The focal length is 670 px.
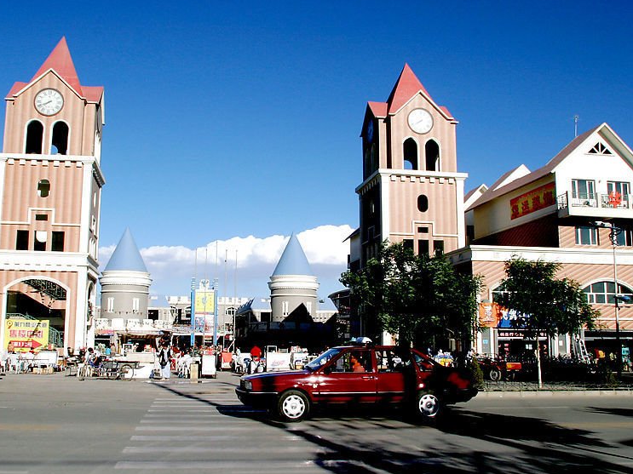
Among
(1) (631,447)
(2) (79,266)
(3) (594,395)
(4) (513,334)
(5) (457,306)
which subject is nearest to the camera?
(1) (631,447)

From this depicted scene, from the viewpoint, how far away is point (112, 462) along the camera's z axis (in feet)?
28.9

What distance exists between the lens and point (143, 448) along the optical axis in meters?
9.93

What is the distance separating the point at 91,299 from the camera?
49.0m

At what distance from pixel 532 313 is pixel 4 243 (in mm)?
34668

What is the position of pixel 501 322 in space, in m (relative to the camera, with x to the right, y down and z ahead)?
(10.69, 4.95, 39.56)

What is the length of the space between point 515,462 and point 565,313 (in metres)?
19.3

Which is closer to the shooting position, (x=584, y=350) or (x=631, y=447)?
(x=631, y=447)

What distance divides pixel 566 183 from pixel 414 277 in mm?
20002

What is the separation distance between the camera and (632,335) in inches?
1688

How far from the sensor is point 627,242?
4477 cm

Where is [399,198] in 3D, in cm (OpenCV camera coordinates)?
(602, -276, 4916)

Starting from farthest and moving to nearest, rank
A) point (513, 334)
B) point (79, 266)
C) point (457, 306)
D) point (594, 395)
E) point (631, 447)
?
1. point (79, 266)
2. point (513, 334)
3. point (457, 306)
4. point (594, 395)
5. point (631, 447)

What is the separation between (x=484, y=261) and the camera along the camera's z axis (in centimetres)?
4186

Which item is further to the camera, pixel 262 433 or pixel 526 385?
pixel 526 385

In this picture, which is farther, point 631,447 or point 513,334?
point 513,334

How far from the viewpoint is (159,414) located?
48.2 feet

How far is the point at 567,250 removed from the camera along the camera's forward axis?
4238cm

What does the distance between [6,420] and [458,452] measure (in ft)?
28.0

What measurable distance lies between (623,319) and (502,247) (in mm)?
8990

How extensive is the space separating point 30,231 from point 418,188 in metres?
27.6

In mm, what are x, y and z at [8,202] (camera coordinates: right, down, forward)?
(-21104, -2403, 45176)

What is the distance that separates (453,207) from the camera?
49.8m
